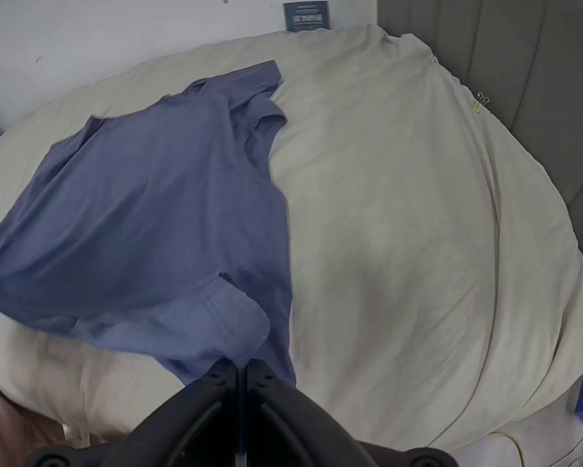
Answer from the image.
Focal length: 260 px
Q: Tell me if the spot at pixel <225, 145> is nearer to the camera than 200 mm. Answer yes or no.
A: No.
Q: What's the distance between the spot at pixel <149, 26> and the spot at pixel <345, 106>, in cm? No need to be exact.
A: 101
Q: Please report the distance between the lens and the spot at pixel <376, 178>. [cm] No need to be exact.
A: 31
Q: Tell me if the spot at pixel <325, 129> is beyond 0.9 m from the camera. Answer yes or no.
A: No.
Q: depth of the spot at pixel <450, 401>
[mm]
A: 179
